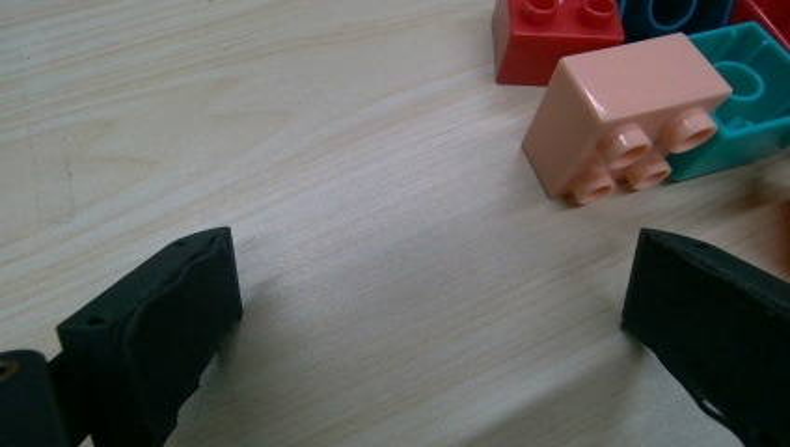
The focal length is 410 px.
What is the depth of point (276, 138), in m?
0.12
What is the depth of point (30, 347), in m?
0.10
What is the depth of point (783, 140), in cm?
10.1
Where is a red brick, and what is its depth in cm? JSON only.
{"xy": [552, 36], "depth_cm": 11.3}
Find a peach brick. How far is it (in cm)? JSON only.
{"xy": [626, 127], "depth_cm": 8.5}
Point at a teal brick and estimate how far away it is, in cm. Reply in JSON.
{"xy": [744, 103], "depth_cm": 9.7}
